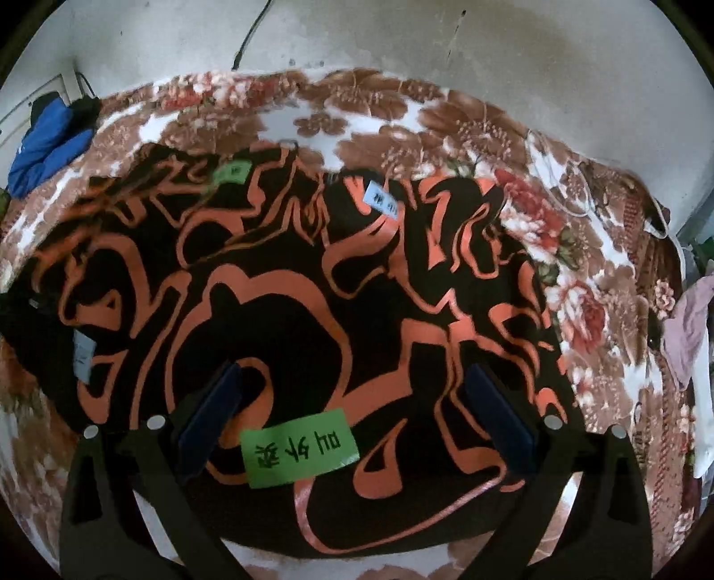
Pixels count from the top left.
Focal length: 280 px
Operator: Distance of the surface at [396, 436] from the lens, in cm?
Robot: 11.3
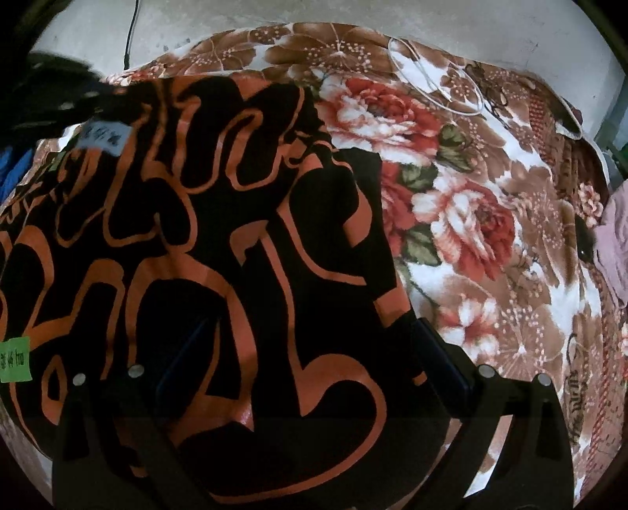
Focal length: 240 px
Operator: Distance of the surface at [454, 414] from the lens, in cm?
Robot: 5.8
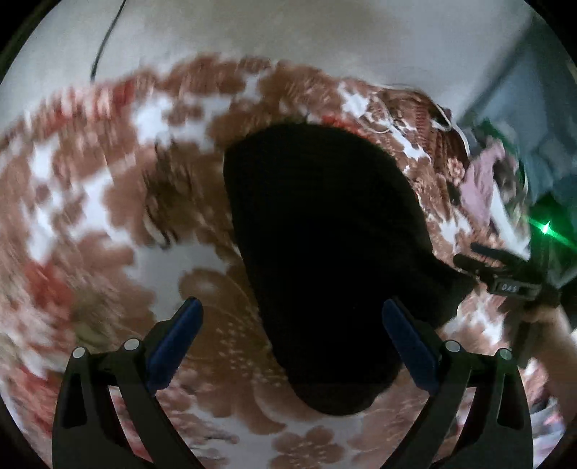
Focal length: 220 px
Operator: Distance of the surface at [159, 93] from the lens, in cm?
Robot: 32.1
